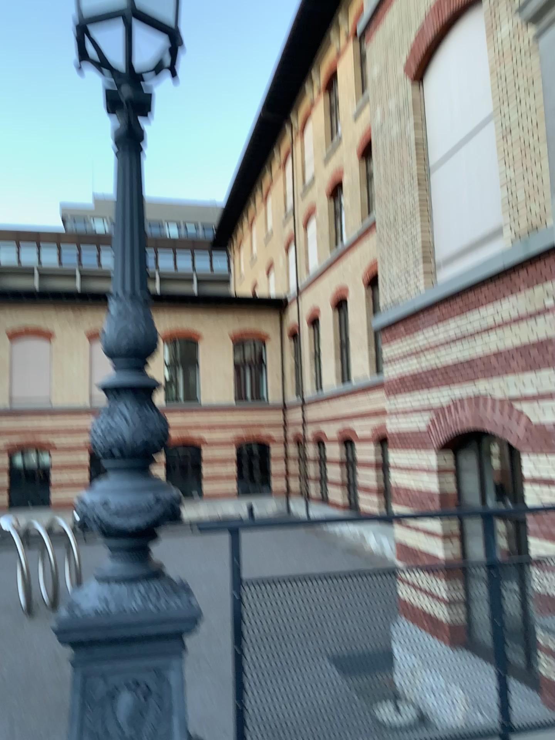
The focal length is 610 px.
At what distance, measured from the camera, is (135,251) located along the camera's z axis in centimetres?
237

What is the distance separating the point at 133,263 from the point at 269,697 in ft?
5.57

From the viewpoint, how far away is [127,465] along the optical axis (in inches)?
86.1

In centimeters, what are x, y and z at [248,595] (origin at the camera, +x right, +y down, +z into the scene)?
(-11, 89, 233)

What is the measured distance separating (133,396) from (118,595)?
69cm

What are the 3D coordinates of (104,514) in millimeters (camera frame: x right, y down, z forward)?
(-596, 528, 2121)

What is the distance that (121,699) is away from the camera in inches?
78.8

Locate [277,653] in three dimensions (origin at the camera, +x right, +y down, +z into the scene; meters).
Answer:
(0.00, 1.10, 2.31)

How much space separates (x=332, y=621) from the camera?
2.38 m

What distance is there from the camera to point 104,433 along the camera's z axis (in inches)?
86.8

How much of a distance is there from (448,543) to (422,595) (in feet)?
0.78

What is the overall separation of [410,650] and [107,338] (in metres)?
1.72

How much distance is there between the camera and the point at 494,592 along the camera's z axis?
253 cm

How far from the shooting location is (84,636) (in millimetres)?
1990

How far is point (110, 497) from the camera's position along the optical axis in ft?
6.98

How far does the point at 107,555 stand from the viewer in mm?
2164
